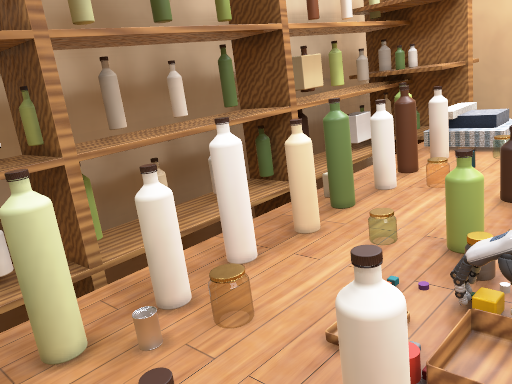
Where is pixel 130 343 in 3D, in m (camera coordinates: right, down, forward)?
(-0.323, 0.389, 1.164)

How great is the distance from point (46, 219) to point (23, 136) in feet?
3.615

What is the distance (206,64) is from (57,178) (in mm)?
1611

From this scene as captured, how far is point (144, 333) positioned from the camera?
1108mm

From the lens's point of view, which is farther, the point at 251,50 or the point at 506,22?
the point at 506,22

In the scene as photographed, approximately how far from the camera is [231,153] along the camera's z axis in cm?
146.0

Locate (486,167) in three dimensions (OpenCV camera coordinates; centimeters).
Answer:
(120.0, -12.8, 235.8)

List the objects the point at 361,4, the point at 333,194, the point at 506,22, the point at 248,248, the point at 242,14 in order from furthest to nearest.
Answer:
the point at 361,4, the point at 506,22, the point at 242,14, the point at 333,194, the point at 248,248

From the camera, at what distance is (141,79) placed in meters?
2.785

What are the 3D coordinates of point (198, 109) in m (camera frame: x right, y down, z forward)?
(-0.396, -0.569, 3.122)

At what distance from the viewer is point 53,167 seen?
1.726m

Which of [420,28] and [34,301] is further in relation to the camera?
[420,28]

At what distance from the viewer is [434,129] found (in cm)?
261.1

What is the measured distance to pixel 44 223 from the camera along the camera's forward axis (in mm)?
1046

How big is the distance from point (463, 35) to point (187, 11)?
2.085 meters

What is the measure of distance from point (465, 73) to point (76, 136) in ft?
9.422

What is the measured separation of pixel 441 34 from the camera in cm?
355.7

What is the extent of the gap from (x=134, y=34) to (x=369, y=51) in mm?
2674

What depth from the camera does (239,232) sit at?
1.524 m

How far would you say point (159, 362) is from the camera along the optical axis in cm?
106.7

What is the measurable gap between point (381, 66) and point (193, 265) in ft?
9.409

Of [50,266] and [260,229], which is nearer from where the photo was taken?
[50,266]

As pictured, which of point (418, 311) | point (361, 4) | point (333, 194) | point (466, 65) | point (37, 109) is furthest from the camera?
point (361, 4)
